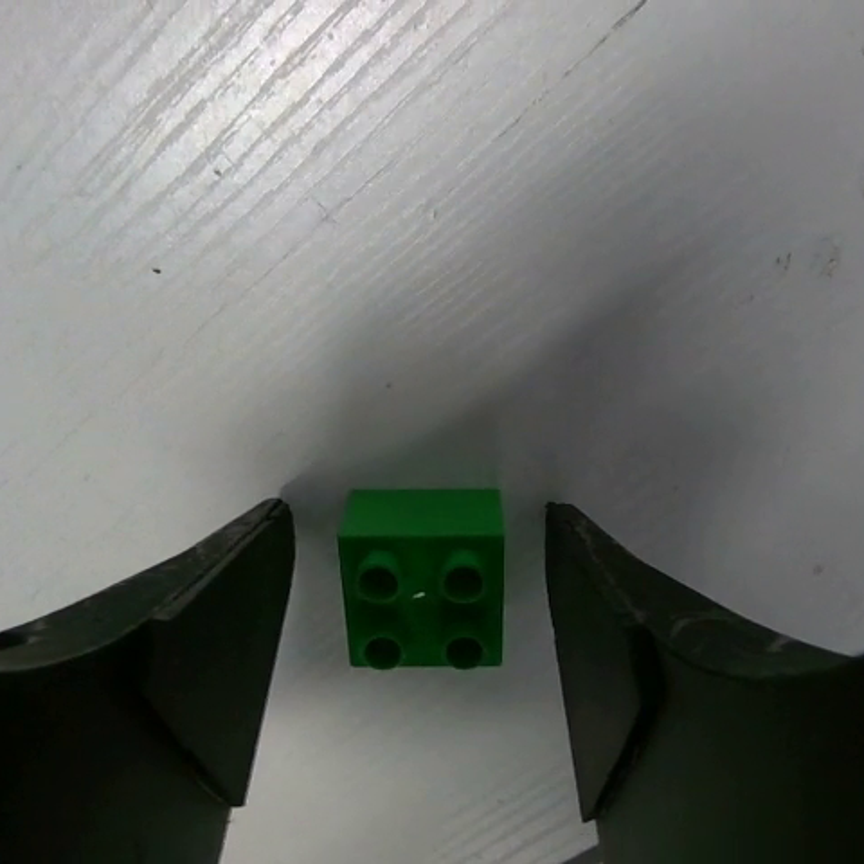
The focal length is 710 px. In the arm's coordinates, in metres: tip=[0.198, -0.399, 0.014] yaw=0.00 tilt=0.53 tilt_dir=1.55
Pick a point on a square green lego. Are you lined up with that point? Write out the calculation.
Square green lego: at (422, 549)
Going straight down, the gripper lands at: (416, 518)
Gap right in the picture ≈ 0.002 m
Gap up in the picture ≈ 0.001 m
Picture right, in the arm's axes = (cos(yaw), sin(yaw)) = (cos(0.00), sin(0.00)) = (1.000, 0.000)
Picture up, in the arm's axes = (-sin(yaw), cos(yaw)) = (0.000, 1.000)
Move = gap right * picture right + gap up * picture up = 0.002 * (1.000, 0.000) + 0.001 * (0.000, 1.000) = (0.002, 0.001) m
New position = tip + move = (0.198, -0.399) + (0.002, 0.001) = (0.200, -0.398) m
Length of the move = sqrt(0.002^2 + 0.001^2) = 0.002 m
Lined up (within 0.02 m)? 0.002 < 0.02, so yes
